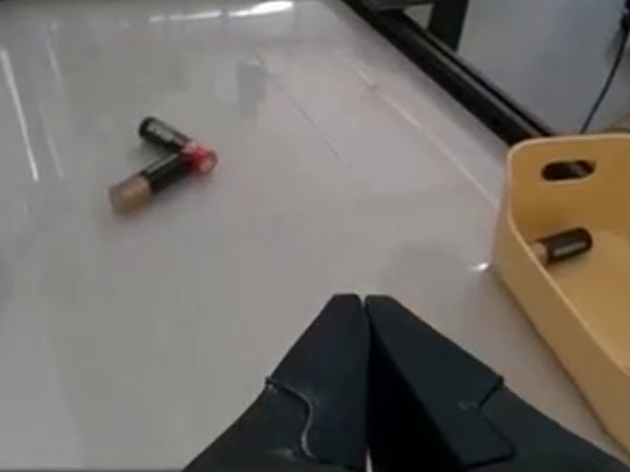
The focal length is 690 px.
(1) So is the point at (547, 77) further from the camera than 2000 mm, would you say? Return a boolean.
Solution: True
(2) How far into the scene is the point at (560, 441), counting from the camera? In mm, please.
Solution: Roughly 64 mm.
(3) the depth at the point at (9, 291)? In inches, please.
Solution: Close to 11.6 in.
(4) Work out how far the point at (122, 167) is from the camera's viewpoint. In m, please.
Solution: The camera is 0.374 m from the point at (122, 167).
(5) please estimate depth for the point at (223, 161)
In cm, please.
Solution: It's roughly 39.0 cm from the lens.
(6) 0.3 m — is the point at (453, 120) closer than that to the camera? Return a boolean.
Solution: False
